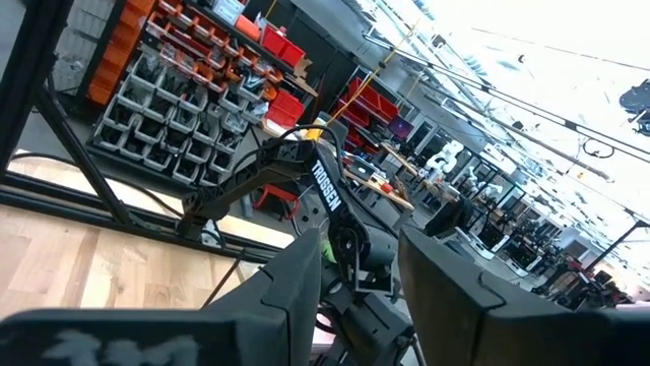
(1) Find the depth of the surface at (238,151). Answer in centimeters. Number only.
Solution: 249.8
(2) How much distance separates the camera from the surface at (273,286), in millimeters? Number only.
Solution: 66
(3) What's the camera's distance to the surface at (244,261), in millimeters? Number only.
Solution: 851
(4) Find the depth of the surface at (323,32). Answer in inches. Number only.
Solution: 193.8
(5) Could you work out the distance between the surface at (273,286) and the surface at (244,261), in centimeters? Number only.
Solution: 83.0
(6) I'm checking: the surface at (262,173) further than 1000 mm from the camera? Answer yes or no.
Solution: no
